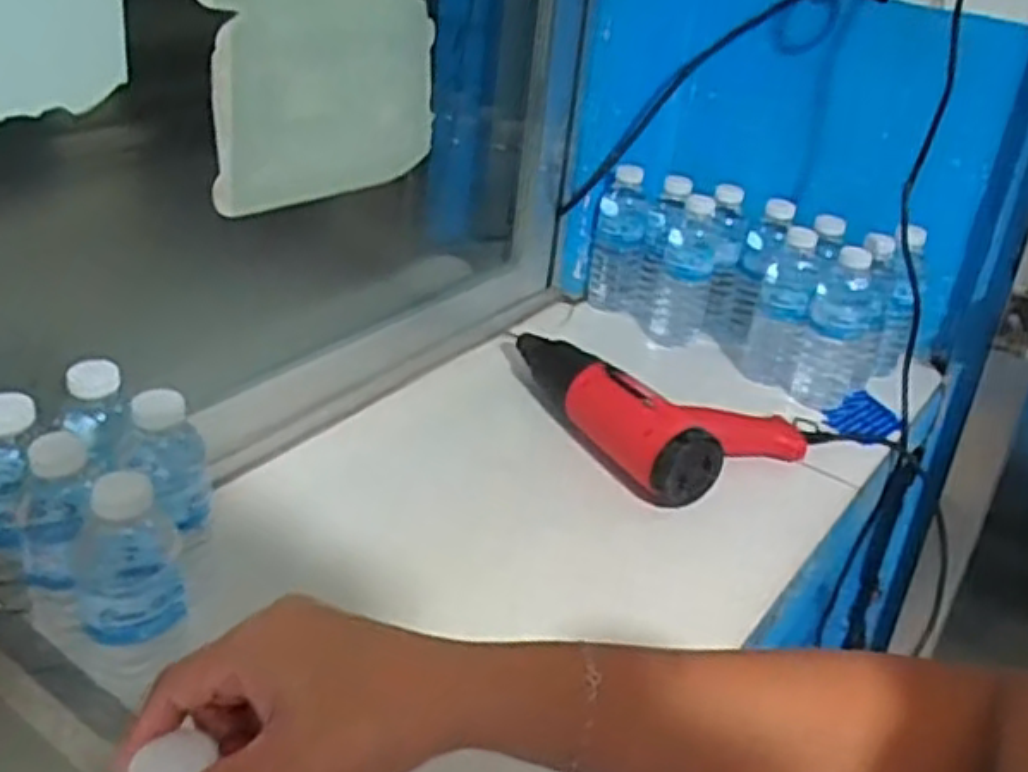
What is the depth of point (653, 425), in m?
0.93
